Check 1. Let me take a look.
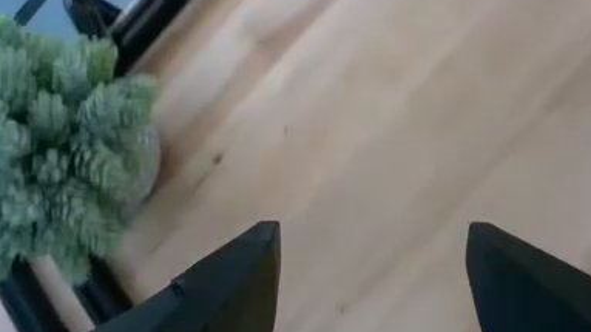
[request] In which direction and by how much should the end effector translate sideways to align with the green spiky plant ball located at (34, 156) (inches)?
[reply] left 6.5
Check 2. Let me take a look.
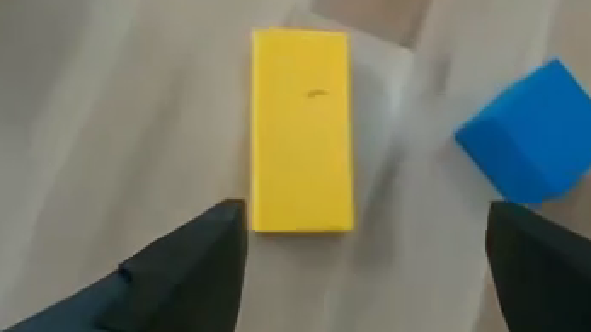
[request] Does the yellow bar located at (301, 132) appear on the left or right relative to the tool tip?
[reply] left
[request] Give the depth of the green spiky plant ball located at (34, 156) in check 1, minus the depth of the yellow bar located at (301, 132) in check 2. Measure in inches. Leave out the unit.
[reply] 3.5
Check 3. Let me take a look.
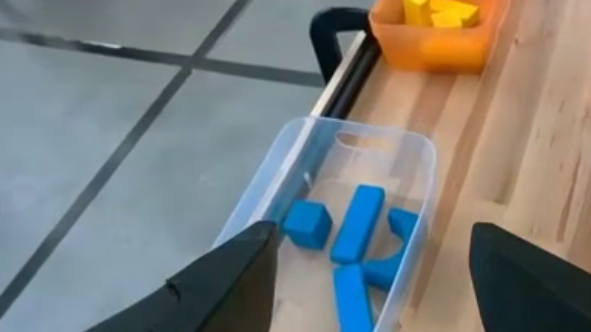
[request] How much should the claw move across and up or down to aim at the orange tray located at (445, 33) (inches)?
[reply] right 3.9, up 0.1
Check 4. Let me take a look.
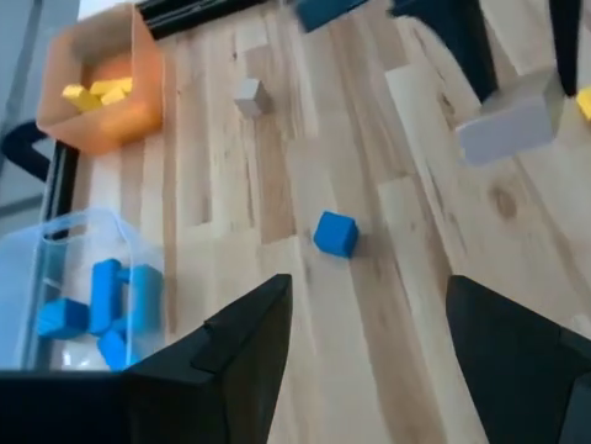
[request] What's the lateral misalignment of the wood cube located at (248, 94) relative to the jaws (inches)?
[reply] left 4.5
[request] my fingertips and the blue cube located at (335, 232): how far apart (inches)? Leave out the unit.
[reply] 9.9
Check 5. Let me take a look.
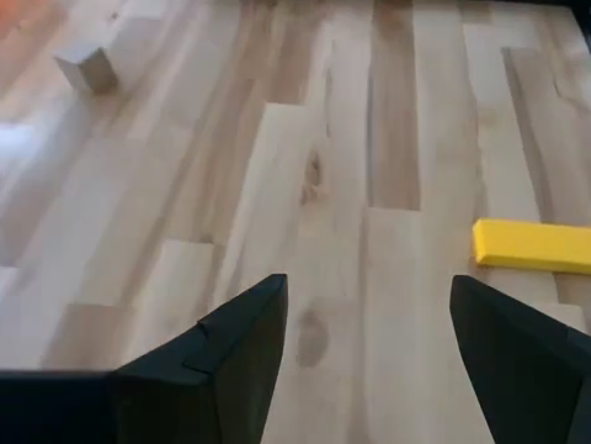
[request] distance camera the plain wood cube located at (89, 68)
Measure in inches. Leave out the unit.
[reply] 13.1
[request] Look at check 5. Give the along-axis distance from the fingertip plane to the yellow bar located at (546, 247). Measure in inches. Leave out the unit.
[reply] 5.7
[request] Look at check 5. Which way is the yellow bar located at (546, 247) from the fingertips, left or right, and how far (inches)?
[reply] right 4.9
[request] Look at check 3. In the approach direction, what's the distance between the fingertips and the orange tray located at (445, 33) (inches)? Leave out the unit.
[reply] 16.9
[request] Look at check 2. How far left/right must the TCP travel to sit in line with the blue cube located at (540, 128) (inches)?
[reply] right 2.0
